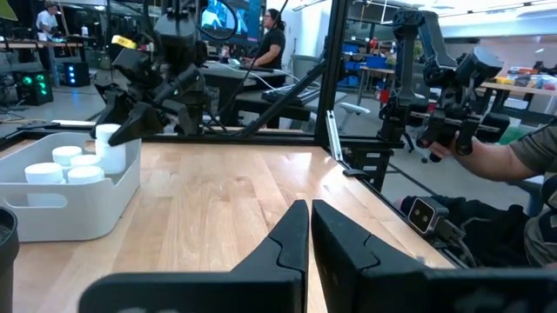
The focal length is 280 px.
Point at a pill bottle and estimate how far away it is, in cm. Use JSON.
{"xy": [110, 155], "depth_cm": 42.8}
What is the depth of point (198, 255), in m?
0.355
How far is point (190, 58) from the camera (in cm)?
47.7
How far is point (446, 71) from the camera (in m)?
0.566
